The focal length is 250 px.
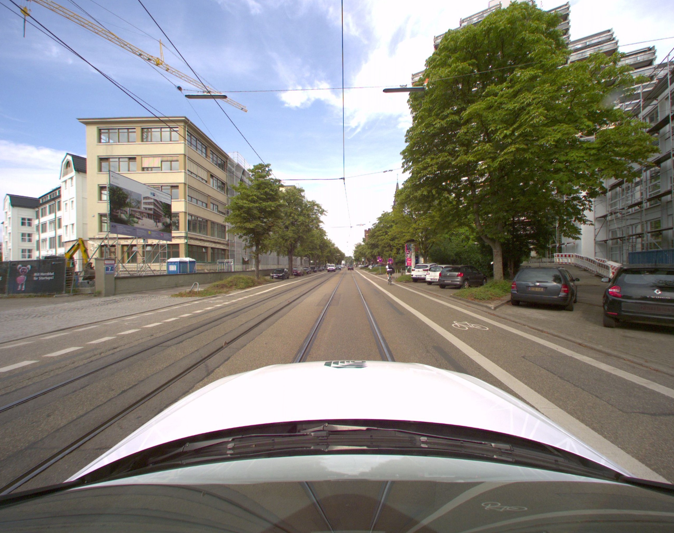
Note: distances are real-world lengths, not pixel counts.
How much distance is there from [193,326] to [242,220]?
1743cm

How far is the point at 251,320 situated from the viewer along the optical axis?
725 centimetres

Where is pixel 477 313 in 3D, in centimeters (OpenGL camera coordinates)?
(442, -146, -793)

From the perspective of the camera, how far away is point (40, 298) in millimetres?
13314

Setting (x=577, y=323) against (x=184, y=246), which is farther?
(x=184, y=246)

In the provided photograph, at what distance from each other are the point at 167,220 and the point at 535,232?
84.8 ft

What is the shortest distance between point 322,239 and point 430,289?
170 ft

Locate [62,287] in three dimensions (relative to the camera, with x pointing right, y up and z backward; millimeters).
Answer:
(-14424, -1101, -13669)

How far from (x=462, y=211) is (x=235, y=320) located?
640 inches

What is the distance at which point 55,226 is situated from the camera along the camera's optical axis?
60.5 metres

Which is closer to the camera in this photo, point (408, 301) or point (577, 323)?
point (577, 323)

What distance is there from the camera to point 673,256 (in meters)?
12.1

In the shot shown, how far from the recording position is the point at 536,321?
6.65 metres

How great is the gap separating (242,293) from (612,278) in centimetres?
1579

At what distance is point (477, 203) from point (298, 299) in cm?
1077

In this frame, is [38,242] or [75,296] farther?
[38,242]

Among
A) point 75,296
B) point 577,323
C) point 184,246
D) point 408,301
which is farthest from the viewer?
point 184,246

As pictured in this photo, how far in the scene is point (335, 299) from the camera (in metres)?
11.6

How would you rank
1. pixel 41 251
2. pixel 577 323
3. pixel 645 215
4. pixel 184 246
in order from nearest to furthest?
pixel 577 323
pixel 645 215
pixel 184 246
pixel 41 251

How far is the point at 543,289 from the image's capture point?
26.6ft

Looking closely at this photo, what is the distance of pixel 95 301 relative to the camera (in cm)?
1192

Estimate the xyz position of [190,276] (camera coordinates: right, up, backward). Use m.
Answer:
(-11.81, -0.77, -20.81)

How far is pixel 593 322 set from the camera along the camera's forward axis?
6.44 metres
